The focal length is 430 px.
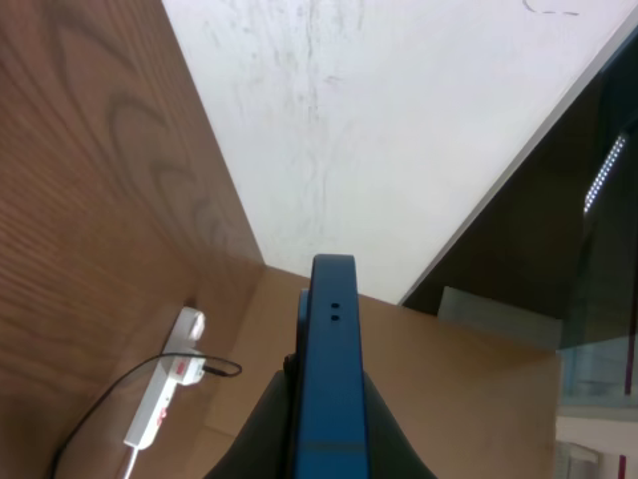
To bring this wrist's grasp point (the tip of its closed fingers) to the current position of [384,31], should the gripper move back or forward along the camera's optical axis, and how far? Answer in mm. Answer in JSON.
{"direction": "forward", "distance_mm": 249}

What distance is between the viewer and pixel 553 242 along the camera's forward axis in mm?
705

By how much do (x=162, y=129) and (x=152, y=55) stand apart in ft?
0.27

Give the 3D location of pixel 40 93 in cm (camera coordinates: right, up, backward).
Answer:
(-19.1, 10.0, -29.5)

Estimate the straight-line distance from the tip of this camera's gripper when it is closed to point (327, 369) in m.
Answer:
0.02

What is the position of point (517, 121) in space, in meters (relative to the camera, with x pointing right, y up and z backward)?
(0.180, 0.106, -0.386)

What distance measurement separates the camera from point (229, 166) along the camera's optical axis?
673 mm

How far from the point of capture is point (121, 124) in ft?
1.28

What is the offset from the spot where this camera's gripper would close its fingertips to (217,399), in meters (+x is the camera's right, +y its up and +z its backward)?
(-0.242, -0.348, -0.933)

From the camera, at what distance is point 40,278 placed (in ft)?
1.15

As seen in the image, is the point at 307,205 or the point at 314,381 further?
the point at 307,205

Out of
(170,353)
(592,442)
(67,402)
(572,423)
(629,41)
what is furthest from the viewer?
(592,442)

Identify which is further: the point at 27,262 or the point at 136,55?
the point at 136,55

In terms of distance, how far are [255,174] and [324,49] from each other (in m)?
0.31

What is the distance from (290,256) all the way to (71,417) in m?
0.61

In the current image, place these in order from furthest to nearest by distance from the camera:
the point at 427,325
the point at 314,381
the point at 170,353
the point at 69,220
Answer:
the point at 427,325, the point at 170,353, the point at 69,220, the point at 314,381

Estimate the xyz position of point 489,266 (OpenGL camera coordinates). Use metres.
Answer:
(0.331, -0.053, -0.831)

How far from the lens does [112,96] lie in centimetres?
36.8

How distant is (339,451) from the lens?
0.203 feet

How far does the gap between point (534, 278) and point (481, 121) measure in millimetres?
550

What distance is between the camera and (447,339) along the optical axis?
1.03 m

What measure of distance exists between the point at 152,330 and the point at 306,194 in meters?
0.30

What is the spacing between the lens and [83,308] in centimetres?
42.0

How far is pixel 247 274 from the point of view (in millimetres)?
1017

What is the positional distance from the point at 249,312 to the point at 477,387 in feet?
1.90

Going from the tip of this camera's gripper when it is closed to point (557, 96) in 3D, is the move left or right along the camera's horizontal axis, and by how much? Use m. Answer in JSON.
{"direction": "right", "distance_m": 0.194}

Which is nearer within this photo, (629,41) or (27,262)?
(629,41)
